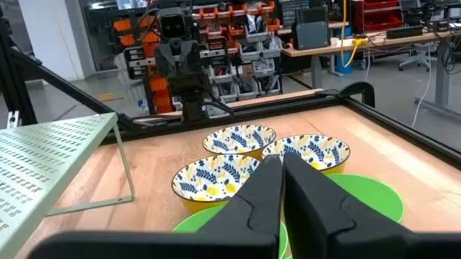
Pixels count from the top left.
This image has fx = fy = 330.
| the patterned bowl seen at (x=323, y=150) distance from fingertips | 401 mm. |
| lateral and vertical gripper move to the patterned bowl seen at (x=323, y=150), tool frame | 105 mm right and 175 mm down. |
